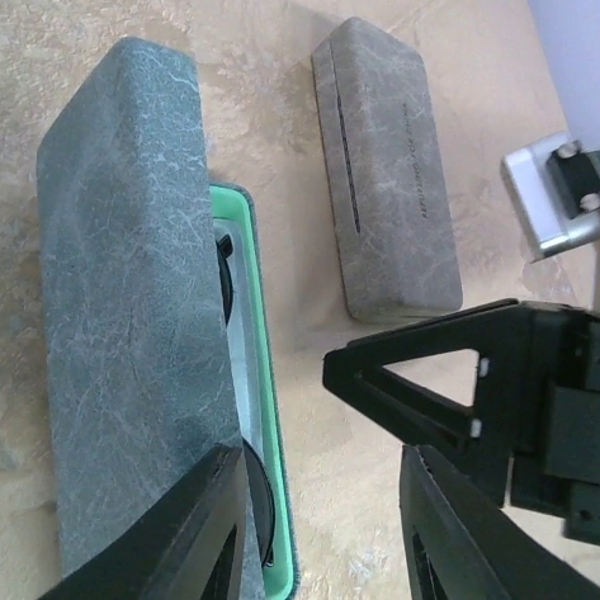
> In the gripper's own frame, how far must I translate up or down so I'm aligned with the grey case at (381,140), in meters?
0.036m up
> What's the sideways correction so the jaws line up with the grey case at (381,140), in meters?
0.030m right
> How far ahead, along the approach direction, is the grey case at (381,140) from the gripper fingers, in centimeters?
~18.8cm
